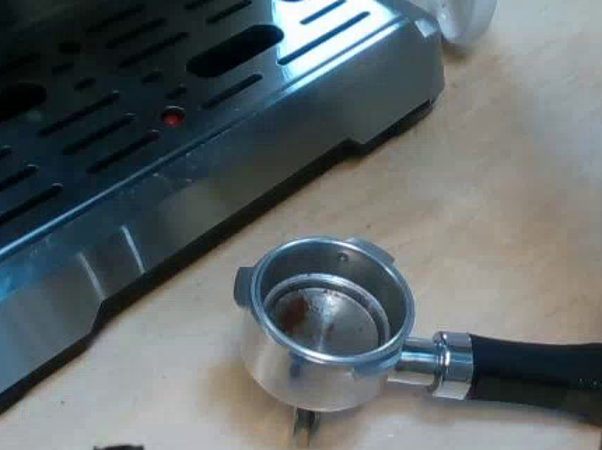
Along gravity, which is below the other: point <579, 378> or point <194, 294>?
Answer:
point <194, 294>
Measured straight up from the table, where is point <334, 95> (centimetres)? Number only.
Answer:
5.0
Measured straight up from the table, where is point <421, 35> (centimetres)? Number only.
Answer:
5.2
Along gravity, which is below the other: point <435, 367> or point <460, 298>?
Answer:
point <460, 298>
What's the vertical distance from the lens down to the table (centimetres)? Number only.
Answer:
28.9
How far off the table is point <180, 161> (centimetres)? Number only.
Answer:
5.5
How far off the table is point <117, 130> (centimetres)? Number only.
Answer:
5.6
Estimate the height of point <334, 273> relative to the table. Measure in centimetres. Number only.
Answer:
5.1
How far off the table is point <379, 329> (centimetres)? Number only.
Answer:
4.5
